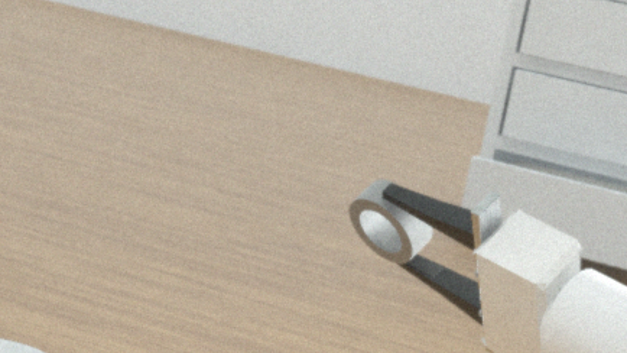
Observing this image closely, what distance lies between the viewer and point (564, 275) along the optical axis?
1046 millimetres

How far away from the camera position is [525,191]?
225.9cm

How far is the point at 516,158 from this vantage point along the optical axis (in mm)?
2496

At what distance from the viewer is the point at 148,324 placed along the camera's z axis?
1.58 meters

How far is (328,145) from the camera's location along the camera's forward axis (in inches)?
115.29
